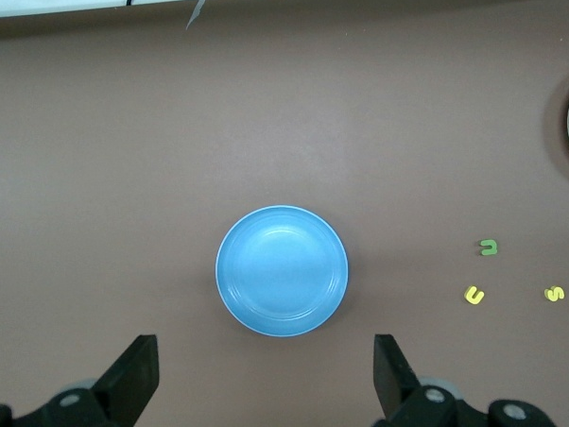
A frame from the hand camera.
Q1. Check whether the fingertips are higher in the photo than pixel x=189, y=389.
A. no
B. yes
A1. B.

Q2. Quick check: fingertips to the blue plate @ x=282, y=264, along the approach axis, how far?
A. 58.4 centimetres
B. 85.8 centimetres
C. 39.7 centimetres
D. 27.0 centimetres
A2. C.

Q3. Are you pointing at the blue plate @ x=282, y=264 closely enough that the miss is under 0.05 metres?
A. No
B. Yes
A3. A.

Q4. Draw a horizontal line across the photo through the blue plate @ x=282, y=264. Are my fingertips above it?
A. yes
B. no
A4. B.

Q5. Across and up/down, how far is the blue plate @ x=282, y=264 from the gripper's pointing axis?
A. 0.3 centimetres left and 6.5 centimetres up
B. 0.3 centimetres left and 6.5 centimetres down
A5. B.

